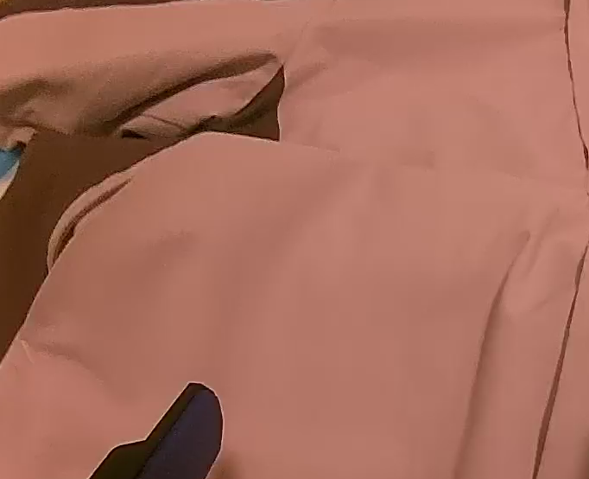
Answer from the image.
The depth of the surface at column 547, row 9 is 15.2 inches.
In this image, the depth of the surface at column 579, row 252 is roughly 7.2 inches.
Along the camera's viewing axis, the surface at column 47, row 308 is 7.7 inches out.
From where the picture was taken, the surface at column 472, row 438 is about 5.9 inches away.
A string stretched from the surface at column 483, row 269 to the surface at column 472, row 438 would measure 2.8 inches.
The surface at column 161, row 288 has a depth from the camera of 8.0 inches.
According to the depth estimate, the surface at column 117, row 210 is 8.1 inches from the camera.
